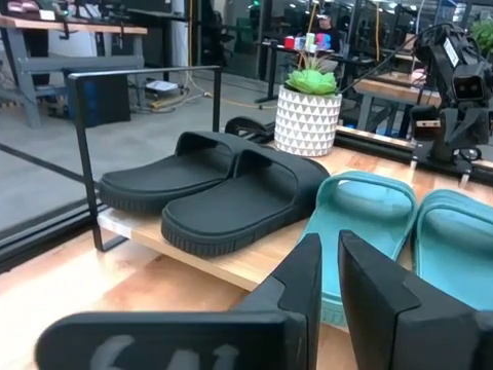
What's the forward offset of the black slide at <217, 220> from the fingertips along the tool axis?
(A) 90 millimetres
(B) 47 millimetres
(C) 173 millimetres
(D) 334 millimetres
(C) 173 millimetres
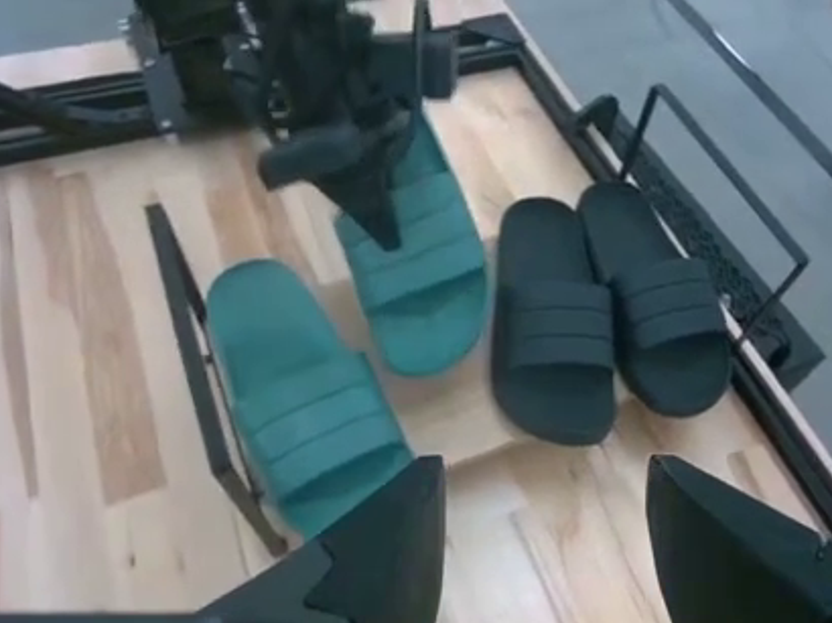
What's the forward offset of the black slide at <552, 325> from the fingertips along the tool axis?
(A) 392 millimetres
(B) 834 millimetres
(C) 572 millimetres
(A) 392 millimetres
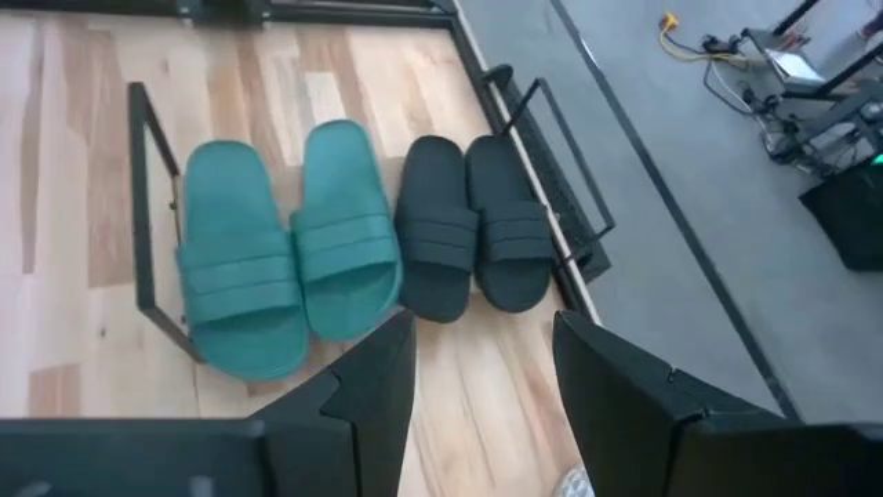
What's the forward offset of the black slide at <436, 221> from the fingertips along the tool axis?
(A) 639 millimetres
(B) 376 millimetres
(B) 376 millimetres
